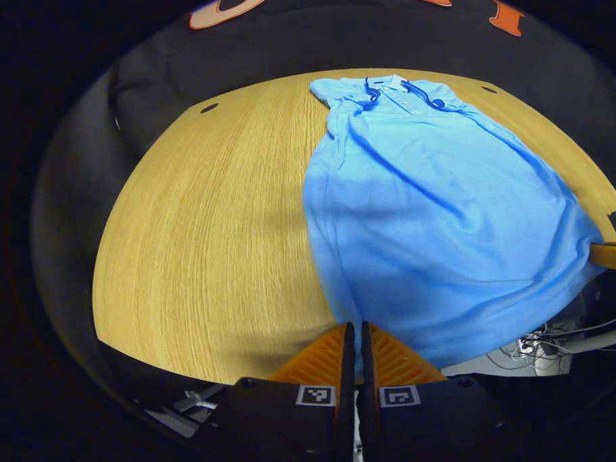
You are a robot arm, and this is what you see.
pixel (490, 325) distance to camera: 104 millimetres
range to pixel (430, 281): 138 millimetres
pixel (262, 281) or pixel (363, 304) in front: Pixel (363, 304)
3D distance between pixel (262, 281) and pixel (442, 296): 145 millimetres
